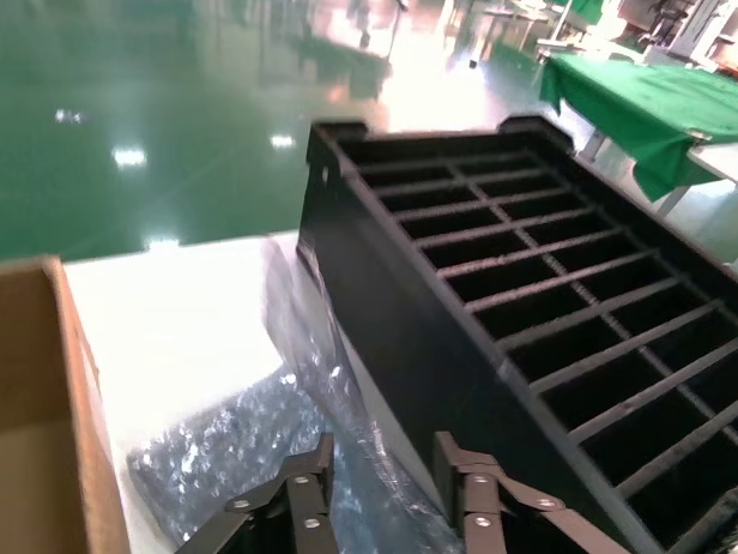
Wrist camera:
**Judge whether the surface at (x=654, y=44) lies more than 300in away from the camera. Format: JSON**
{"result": false}

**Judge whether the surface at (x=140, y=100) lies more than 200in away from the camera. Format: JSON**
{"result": false}

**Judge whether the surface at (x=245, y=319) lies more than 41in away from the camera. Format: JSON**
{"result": false}

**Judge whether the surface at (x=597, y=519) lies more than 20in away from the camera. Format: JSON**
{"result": false}

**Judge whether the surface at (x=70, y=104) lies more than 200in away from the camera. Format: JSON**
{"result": false}

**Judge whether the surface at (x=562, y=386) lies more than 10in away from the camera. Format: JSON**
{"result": true}

